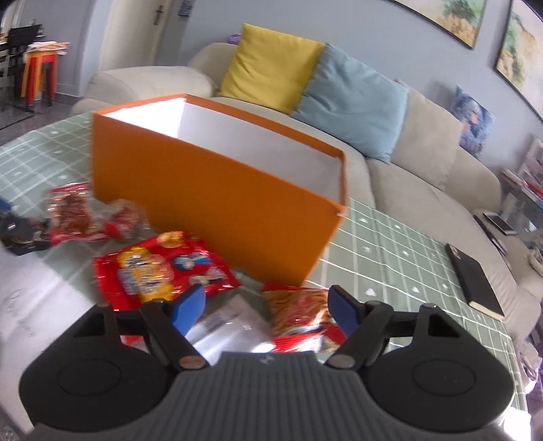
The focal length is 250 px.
Input: Range to the point at (141, 173), in centimetres?
Output: That's 23.6 cm.
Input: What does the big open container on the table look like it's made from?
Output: It looks like it's made of cardboard.
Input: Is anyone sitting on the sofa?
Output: No, nobody is sitting there.
Input: Relative to the camera, is the black notebook at pixel (473, 280) farther off than the spot at pixel (299, 315)? (Y/N)
Output: Y
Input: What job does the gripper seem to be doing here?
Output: It seems to be picking up snack packets from the table, perhaps to pack them in the open box.
